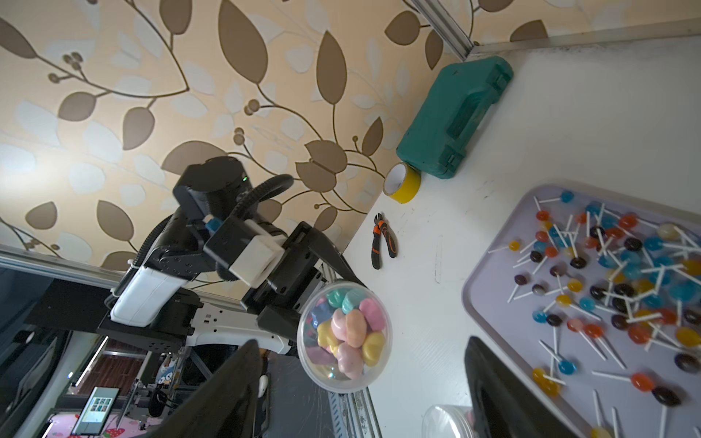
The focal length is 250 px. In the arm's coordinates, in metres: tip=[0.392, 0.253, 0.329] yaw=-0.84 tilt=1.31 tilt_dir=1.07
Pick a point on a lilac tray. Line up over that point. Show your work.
Lilac tray: pixel (507, 323)
Where the gripper would land: (602, 402)
Gap right in the picture ≈ -0.063 m
Gap up in the picture ≈ 0.086 m
Picture right, in the arm's axes = (cos(yaw), sin(yaw)) = (cos(-0.84), sin(-0.84)) = (0.667, -0.745)
Picture up, in the arm's axes = (-sin(yaw), cos(yaw)) = (0.745, 0.667)
Move = gap right * picture right + gap up * picture up = -0.063 * (0.667, -0.745) + 0.086 * (0.745, 0.667) = (0.022, 0.104) m
Target = tip + move = (0.392, 0.253) + (0.022, 0.104) = (0.414, 0.357) m
Length of the move = sqrt(0.022^2 + 0.104^2) = 0.106 m
Lined up before the move (within 0.02 m)? 0.106 >= 0.02, so no
